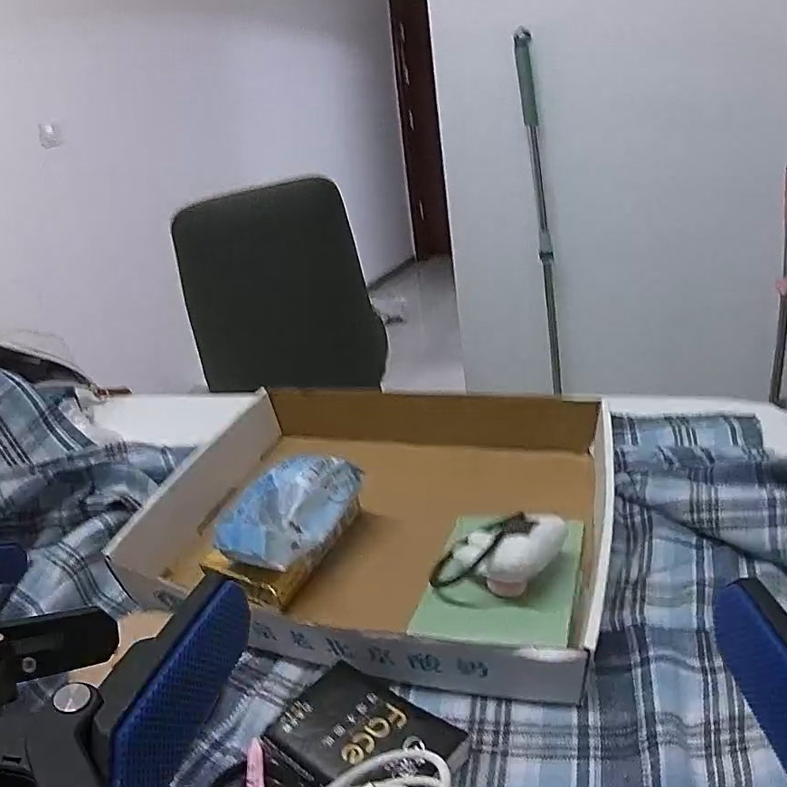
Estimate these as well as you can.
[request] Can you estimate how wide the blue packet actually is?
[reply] around 0.047m
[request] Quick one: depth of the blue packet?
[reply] around 0.257m
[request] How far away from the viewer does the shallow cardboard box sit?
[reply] around 0.357m
